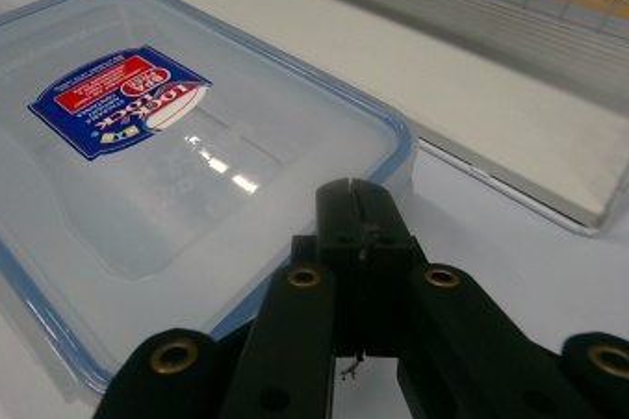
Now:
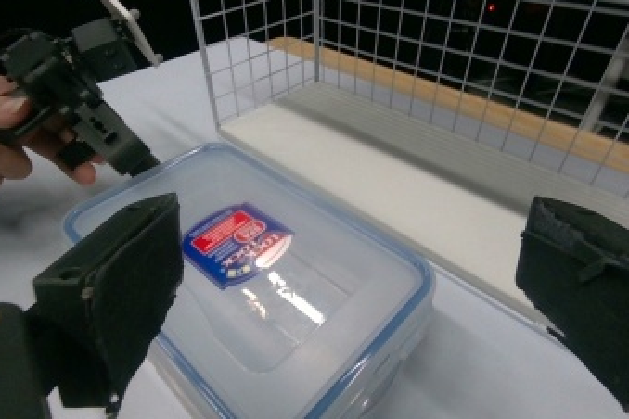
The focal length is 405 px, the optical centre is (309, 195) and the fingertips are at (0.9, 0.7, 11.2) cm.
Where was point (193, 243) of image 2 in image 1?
[58, 100]
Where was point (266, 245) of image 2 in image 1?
[166, 99]
